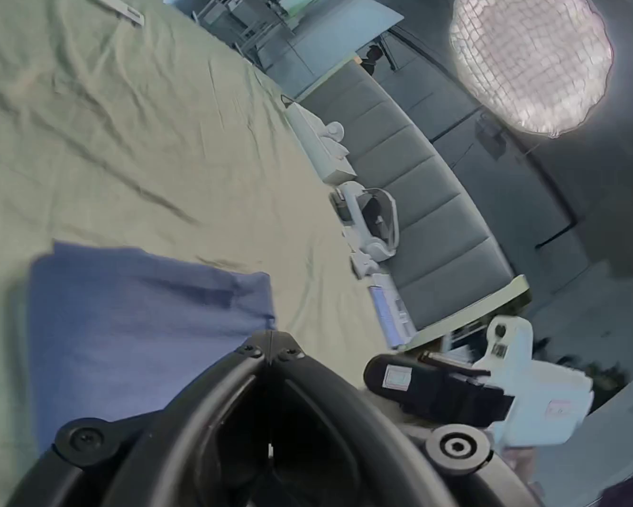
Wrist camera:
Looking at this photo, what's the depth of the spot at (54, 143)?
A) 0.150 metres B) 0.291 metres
A
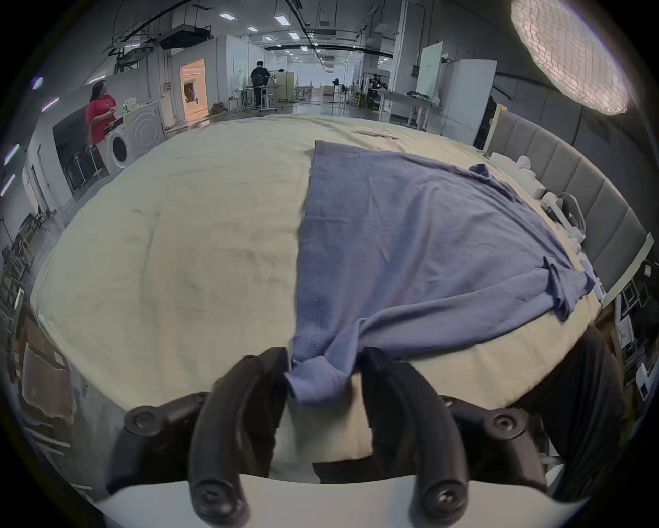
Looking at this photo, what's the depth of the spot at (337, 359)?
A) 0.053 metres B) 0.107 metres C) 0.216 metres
B
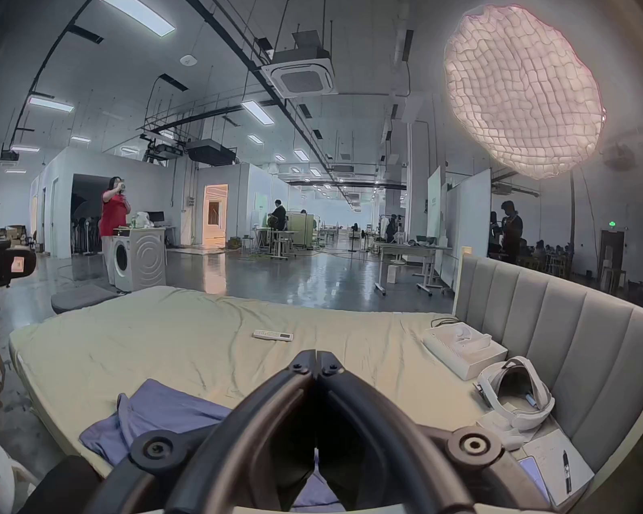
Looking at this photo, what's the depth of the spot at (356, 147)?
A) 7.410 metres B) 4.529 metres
A
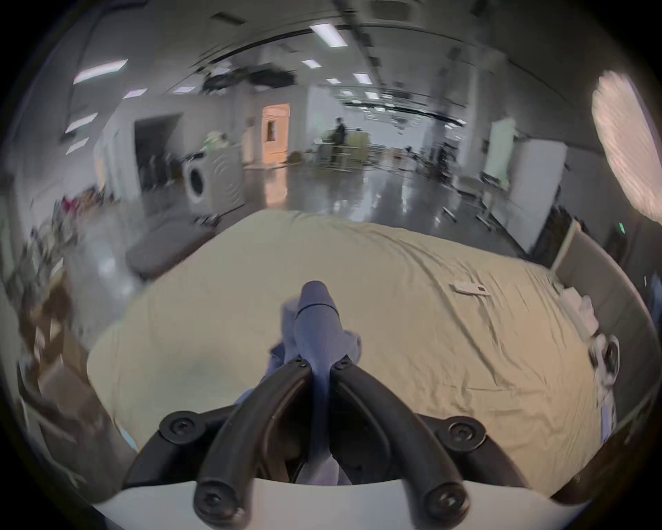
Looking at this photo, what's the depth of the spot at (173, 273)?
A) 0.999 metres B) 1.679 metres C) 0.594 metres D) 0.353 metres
C
